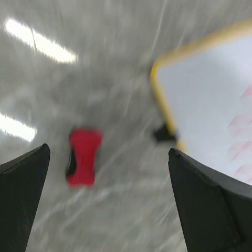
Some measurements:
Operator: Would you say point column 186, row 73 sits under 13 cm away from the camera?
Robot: No.
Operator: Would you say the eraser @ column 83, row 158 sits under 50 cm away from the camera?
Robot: Yes.
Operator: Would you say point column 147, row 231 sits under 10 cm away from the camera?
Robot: No.
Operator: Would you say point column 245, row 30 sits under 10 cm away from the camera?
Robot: No.
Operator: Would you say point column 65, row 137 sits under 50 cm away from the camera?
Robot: Yes.
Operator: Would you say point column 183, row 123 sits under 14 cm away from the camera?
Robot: No.
